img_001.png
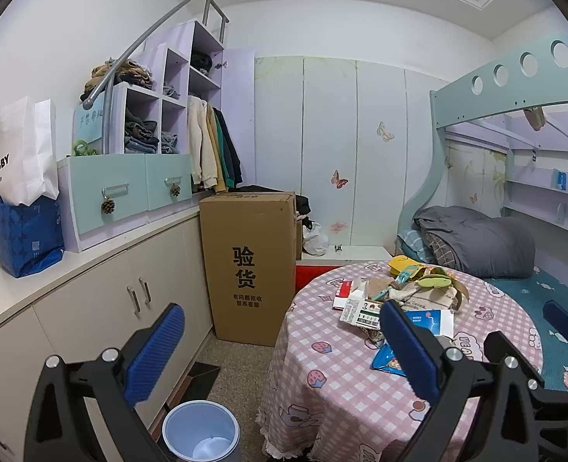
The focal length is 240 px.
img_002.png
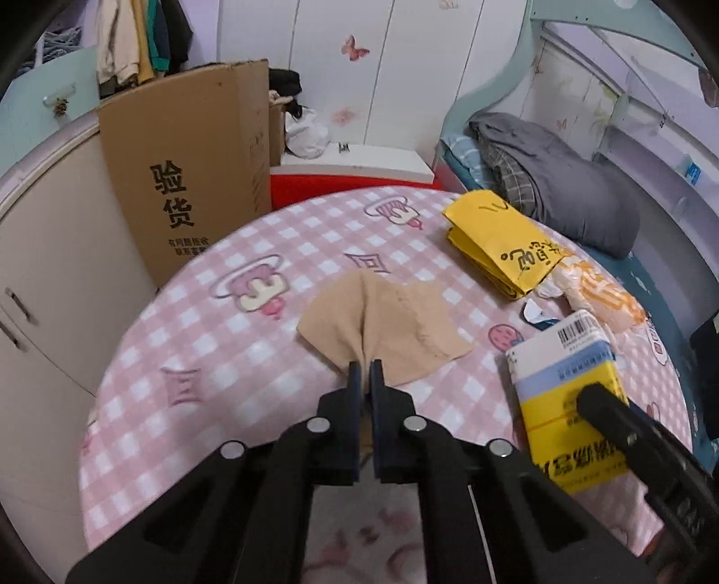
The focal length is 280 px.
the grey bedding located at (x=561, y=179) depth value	73.3 cm
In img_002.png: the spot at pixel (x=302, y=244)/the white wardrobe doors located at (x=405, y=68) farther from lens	the white wardrobe doors located at (x=405, y=68)
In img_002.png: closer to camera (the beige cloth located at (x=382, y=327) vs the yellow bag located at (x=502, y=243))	the beige cloth
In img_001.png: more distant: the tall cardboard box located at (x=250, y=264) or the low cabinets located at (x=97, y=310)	the tall cardboard box
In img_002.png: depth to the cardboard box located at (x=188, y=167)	54.7 cm
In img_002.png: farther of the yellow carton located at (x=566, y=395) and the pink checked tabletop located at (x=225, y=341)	the pink checked tabletop
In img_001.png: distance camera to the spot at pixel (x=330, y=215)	176.4 cm
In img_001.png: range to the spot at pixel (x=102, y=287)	52.0 cm
